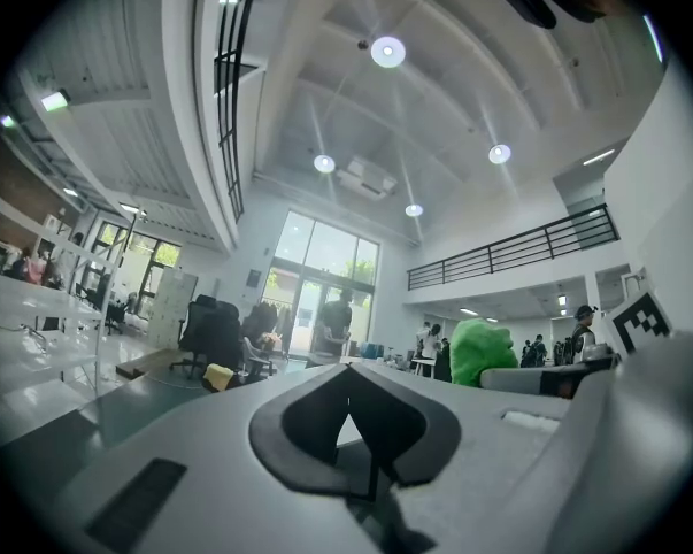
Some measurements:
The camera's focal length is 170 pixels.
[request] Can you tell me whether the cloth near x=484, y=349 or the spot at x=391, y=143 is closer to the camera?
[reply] The cloth near x=484, y=349 is closest.
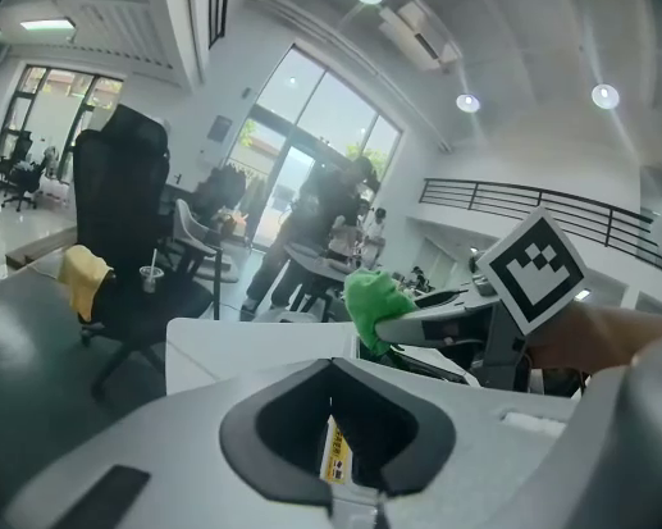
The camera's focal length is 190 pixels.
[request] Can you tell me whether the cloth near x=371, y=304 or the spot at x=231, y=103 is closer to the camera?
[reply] The cloth near x=371, y=304 is closest.
